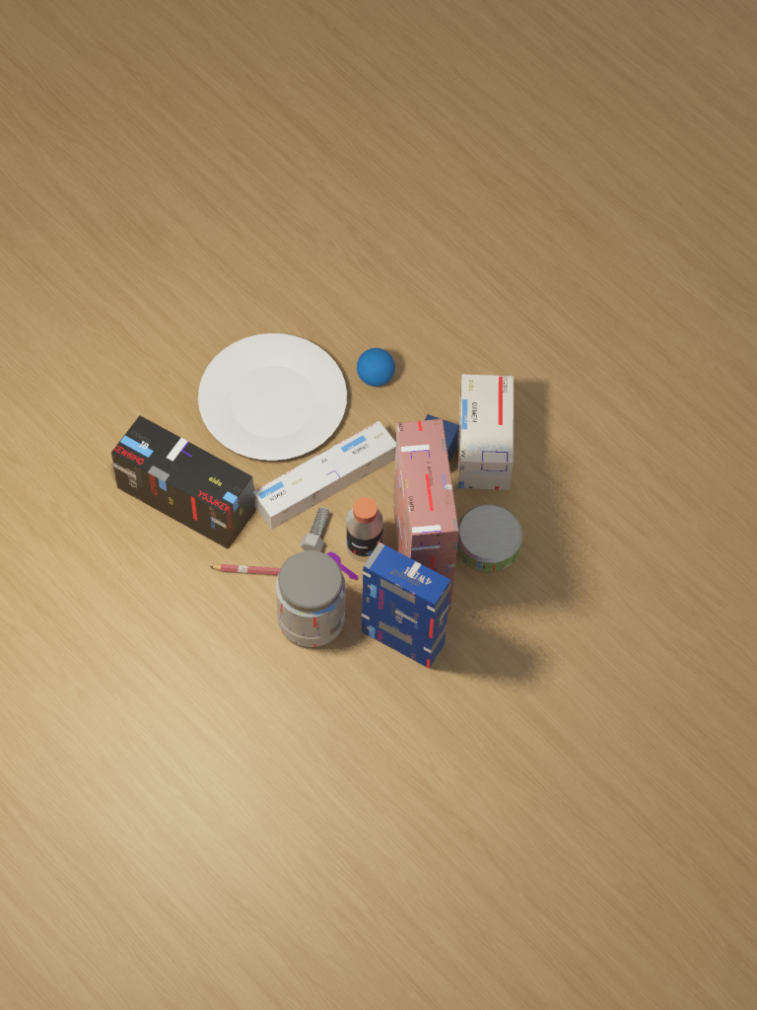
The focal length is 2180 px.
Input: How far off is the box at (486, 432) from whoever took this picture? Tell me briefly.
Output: I'd estimate 9.2 ft.
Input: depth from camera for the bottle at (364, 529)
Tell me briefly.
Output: Close to 9.0 ft.
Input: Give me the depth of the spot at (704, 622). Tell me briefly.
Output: Estimated at 9.1 ft.
